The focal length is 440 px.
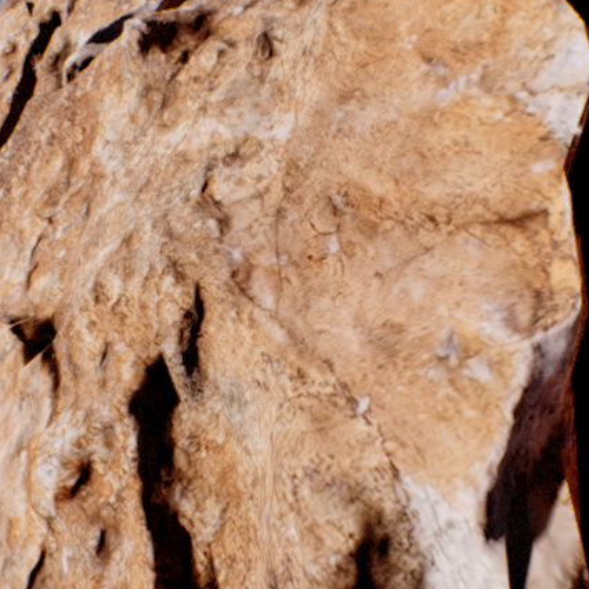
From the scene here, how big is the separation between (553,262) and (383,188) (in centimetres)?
589

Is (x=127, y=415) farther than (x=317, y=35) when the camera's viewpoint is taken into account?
No

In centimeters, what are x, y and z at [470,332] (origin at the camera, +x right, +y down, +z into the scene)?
(445, 96, 1126)

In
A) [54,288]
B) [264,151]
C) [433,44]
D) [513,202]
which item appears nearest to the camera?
[513,202]

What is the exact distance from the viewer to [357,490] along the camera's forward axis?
34.7 ft

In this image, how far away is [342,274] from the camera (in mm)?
14560

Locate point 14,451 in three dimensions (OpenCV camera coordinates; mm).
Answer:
(-11898, 6671, 18588)

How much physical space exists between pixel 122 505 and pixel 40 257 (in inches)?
662

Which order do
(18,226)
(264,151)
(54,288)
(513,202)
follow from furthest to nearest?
(18,226), (54,288), (264,151), (513,202)

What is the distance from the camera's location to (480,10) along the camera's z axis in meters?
15.1

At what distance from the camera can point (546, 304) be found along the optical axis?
11100 mm

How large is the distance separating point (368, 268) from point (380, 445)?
5.71 m

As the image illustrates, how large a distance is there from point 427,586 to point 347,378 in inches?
194

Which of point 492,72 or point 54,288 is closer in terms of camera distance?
point 492,72

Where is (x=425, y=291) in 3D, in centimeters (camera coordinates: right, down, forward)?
(373, -10, 1269)

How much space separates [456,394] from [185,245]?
1080cm

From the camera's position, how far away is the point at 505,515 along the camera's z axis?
9274mm

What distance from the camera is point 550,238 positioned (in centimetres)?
1178

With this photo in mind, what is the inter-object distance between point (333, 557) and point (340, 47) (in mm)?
17166

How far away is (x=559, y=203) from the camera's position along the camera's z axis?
1164 centimetres

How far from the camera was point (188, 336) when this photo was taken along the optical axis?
15555 mm

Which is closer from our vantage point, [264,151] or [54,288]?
[264,151]

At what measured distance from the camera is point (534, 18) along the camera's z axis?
14.2 m
